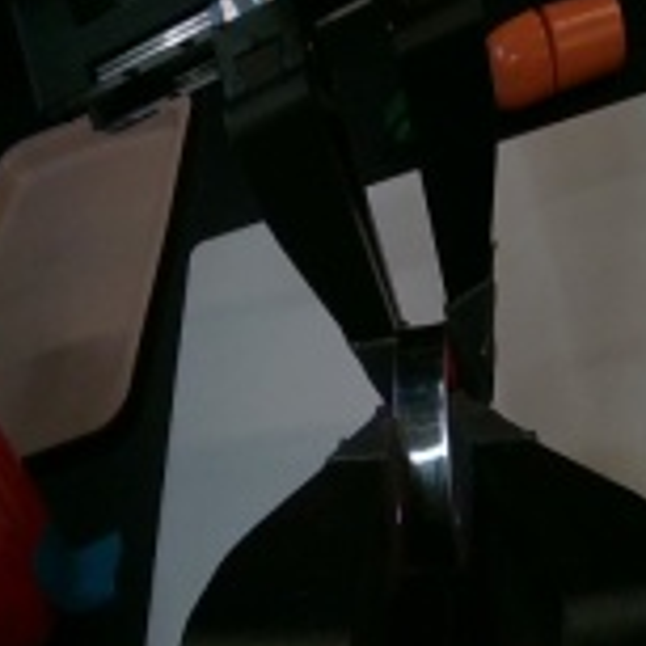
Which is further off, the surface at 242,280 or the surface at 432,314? The surface at 242,280.
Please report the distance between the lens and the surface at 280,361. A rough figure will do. 333 millimetres.
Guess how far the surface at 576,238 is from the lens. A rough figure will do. 313 millimetres.
